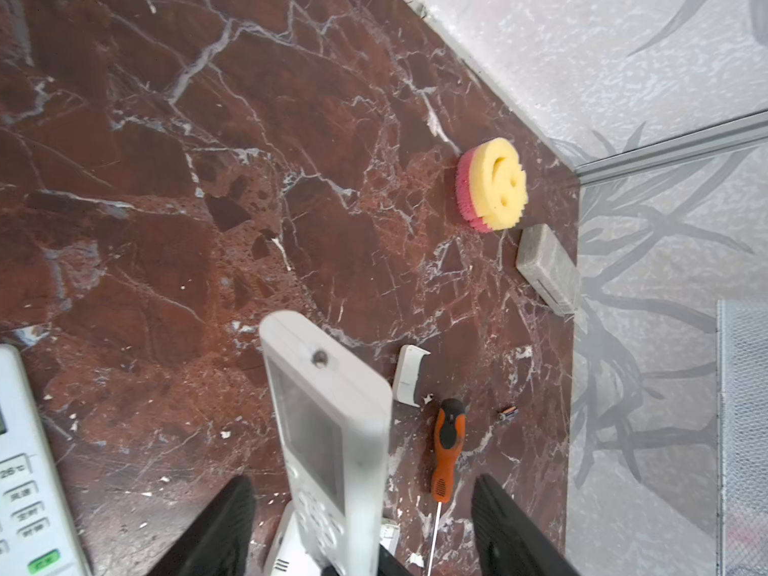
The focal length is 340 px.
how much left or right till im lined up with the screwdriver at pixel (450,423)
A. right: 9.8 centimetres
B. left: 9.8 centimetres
A. right: 9.8 centimetres
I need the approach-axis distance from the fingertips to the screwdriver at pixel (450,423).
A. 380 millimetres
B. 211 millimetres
B. 211 millimetres
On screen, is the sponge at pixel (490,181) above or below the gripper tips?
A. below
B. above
B. above
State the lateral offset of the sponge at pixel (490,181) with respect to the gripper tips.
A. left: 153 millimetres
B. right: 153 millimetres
B. right: 153 millimetres
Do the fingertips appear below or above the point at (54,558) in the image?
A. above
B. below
A. above
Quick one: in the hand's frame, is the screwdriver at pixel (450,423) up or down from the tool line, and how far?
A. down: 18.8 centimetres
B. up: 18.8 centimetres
A. down: 18.8 centimetres
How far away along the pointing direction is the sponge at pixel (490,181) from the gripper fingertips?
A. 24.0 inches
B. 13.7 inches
B. 13.7 inches
